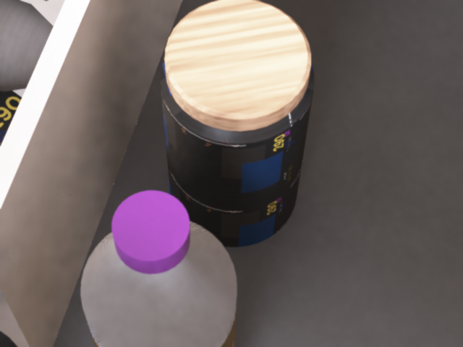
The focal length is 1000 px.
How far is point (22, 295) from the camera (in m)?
0.495
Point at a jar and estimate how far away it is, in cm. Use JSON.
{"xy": [236, 117], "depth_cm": 47.8}
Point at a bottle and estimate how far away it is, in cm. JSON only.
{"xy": [159, 280], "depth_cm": 40.0}
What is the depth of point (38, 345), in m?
0.547
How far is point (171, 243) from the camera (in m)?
0.382
